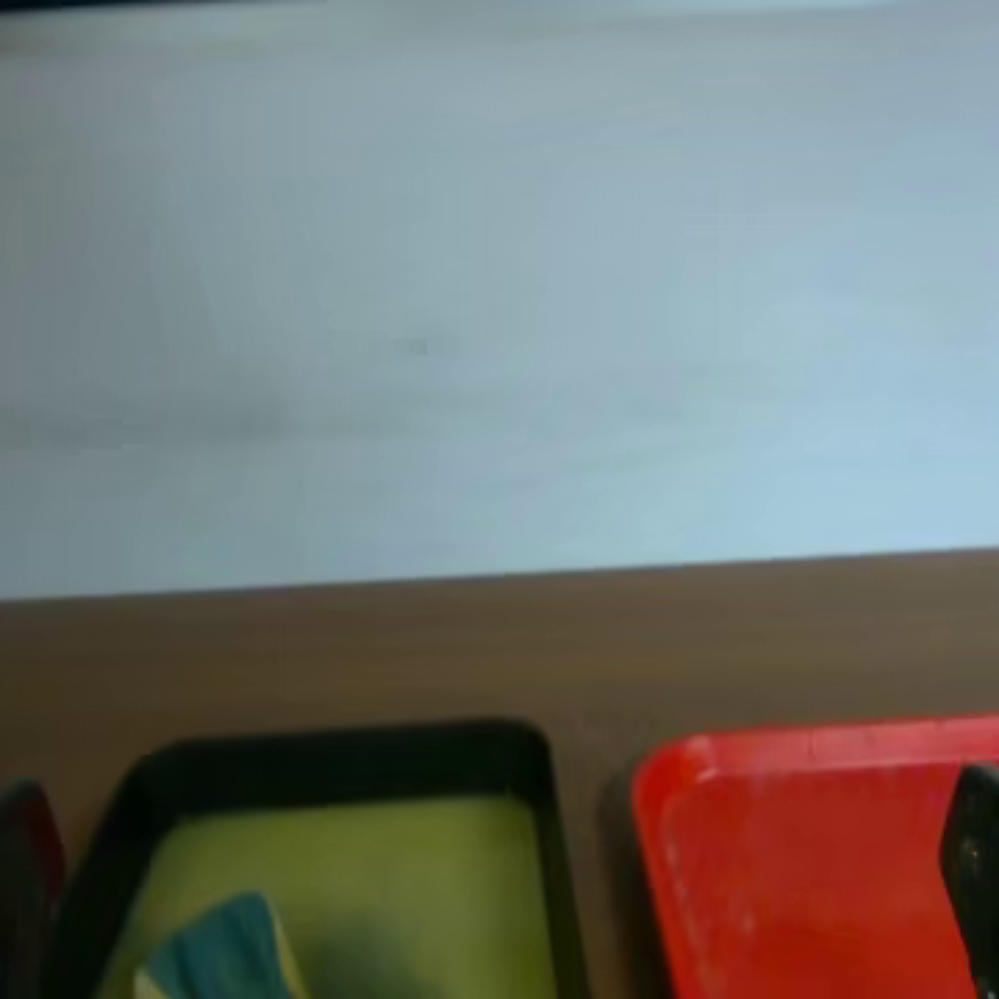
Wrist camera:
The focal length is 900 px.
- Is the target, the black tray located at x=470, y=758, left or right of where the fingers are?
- Left.
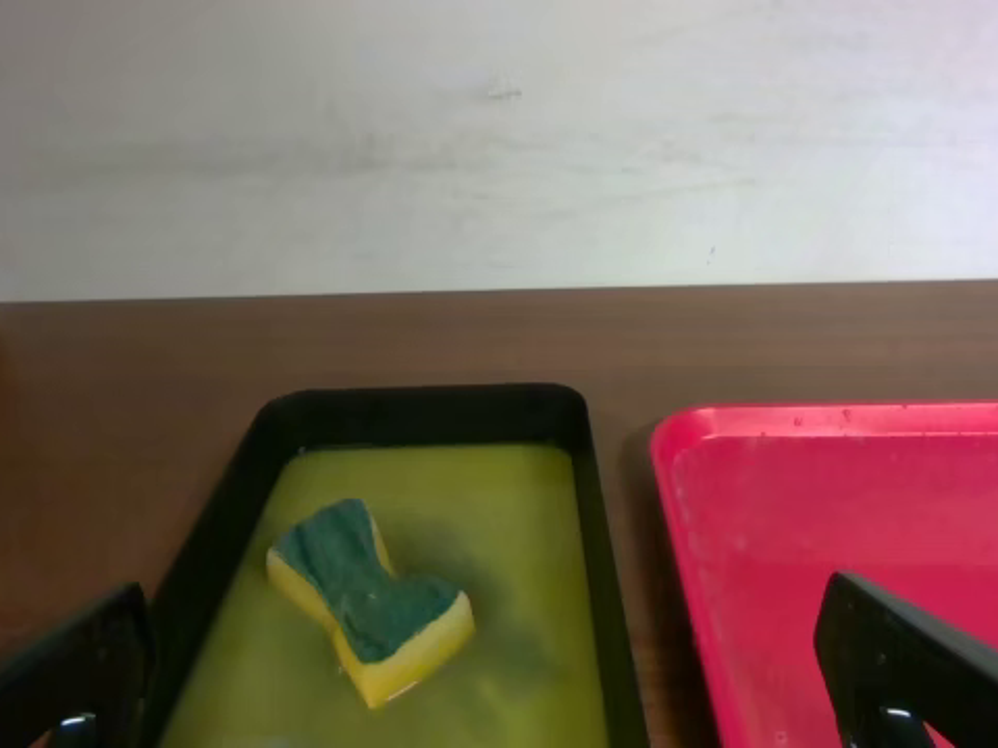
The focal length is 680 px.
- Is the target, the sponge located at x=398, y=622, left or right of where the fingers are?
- Left.
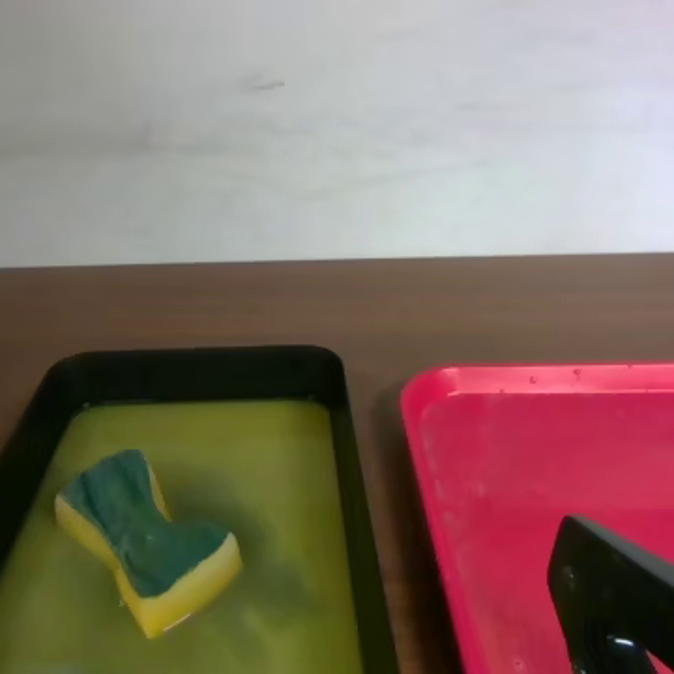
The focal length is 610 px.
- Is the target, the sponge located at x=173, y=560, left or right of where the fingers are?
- Left.
